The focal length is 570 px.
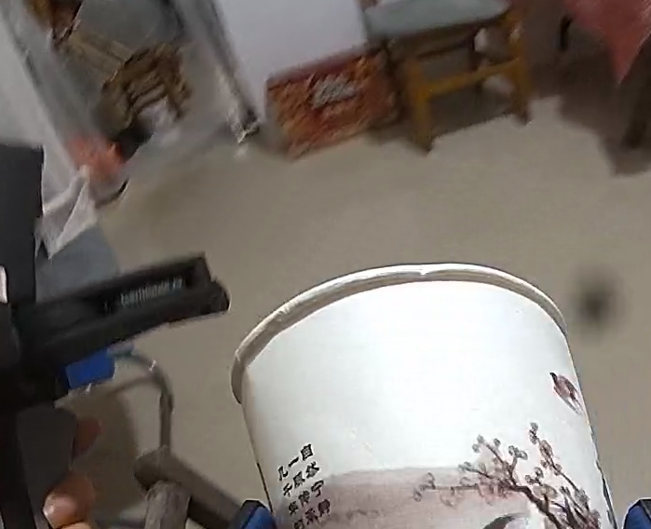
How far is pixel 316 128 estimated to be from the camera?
2005 millimetres

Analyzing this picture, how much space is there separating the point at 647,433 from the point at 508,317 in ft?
2.896

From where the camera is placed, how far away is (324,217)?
1.655 metres

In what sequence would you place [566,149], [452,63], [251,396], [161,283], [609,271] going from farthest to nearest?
[452,63] → [566,149] → [609,271] → [161,283] → [251,396]

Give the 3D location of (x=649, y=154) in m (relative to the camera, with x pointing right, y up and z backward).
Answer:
(0.902, 0.351, -1.435)

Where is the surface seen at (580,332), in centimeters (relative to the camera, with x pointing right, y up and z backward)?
(49.1, -12.6, -102.2)

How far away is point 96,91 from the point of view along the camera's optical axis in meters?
2.882

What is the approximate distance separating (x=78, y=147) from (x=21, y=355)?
2.470 meters

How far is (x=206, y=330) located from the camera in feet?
4.659

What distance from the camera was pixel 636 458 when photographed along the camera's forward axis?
779 mm

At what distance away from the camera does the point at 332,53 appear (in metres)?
2.014

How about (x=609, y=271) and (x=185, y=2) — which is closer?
(x=609, y=271)

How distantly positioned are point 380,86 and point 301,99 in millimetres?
276

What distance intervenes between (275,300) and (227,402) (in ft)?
1.030

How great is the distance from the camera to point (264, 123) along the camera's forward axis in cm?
215.1

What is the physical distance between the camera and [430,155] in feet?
5.729

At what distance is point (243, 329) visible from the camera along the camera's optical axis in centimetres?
137.1

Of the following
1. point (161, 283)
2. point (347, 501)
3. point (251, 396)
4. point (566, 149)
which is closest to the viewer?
point (347, 501)

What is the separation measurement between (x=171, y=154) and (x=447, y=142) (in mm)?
1366

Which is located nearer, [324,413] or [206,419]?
[324,413]

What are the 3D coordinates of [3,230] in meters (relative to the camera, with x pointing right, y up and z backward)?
(-0.129, 0.018, -0.201)

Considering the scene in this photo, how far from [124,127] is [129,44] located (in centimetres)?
50.1

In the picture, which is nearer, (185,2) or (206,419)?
(206,419)
